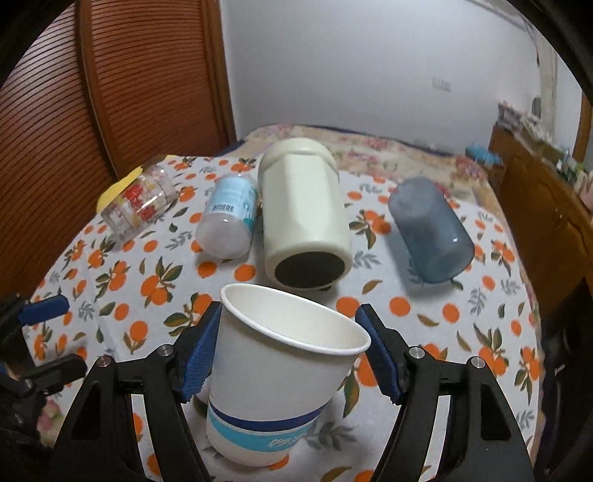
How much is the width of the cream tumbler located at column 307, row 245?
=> 66 mm
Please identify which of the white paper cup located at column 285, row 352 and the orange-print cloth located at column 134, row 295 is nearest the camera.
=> the white paper cup
